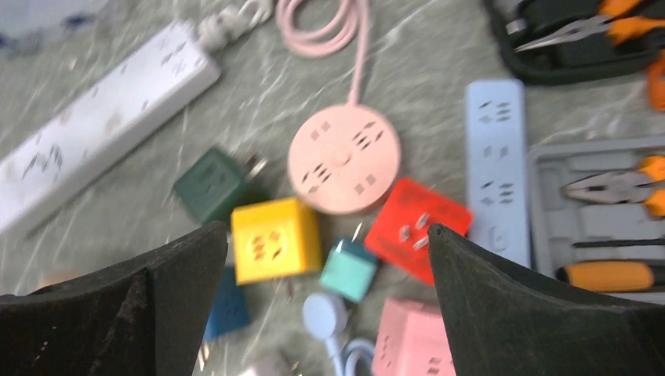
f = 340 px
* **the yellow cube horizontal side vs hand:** Left
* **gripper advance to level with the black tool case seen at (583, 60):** 18 cm
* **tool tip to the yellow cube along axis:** 7 cm
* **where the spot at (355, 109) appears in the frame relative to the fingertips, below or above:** Above
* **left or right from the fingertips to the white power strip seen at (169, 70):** Left
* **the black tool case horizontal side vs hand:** Right
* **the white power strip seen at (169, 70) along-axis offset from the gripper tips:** 24 cm
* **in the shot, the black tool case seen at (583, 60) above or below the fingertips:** Above
